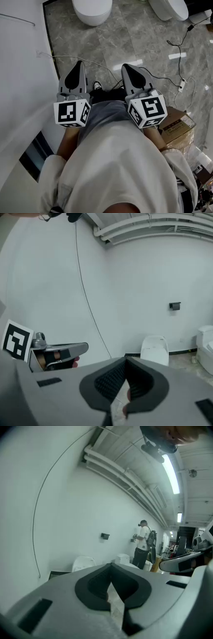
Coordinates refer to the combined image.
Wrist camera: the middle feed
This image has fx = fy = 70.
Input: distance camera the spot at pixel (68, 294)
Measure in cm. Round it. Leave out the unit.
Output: 66
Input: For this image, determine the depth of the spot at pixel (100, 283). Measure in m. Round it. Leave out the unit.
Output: 1.13
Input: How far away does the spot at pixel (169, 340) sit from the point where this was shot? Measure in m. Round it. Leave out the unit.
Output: 1.06
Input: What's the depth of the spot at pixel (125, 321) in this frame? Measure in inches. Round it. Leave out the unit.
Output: 57
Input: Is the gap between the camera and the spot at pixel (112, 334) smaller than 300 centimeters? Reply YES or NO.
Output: YES
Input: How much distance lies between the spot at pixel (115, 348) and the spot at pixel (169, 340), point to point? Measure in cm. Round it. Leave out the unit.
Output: 107
